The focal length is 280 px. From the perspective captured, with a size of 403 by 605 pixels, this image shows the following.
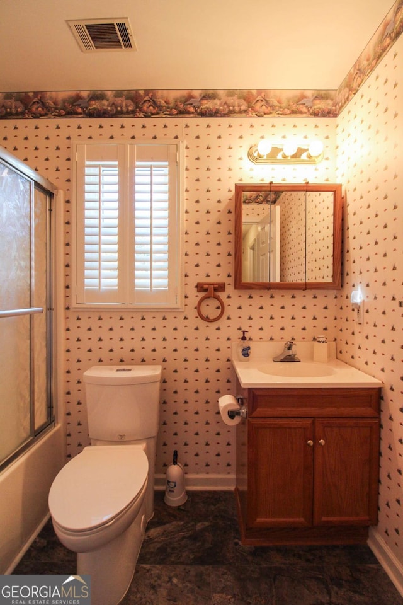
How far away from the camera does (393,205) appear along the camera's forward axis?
4.42 ft

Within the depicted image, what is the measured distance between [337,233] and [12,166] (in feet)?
6.09

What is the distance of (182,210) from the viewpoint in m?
1.88

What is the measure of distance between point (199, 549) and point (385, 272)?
5.51 feet

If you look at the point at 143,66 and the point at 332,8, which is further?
the point at 143,66

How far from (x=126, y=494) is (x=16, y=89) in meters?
2.47

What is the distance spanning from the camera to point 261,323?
1.91 meters

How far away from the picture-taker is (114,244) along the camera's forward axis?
1.87m

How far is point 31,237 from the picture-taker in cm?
162

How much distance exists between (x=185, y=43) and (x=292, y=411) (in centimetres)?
203

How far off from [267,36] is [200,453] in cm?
249

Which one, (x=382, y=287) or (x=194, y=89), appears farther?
(x=194, y=89)

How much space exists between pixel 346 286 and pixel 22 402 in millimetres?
2013

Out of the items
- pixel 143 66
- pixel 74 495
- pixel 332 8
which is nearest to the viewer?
pixel 74 495

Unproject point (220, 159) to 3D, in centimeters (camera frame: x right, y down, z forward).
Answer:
(13, -94, 188)

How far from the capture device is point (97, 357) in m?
1.92

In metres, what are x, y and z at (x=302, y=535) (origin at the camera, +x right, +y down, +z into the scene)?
(0.53, 1.21, 1.48)

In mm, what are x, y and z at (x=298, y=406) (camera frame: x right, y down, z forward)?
(490, 522, 1432)

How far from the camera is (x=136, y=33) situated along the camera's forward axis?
149cm

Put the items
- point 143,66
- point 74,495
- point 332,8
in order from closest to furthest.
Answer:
1. point 74,495
2. point 332,8
3. point 143,66

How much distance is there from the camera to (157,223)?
1.87 metres

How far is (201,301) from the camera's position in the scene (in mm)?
1863

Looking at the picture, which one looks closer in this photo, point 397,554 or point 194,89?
point 397,554
